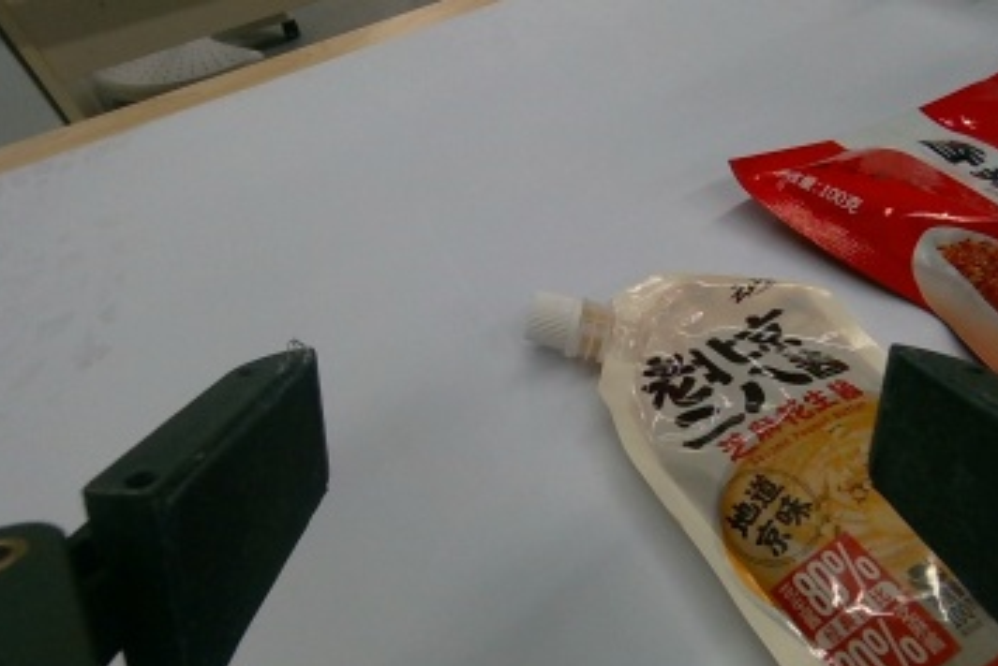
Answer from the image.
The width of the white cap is 1.6 centimeters.
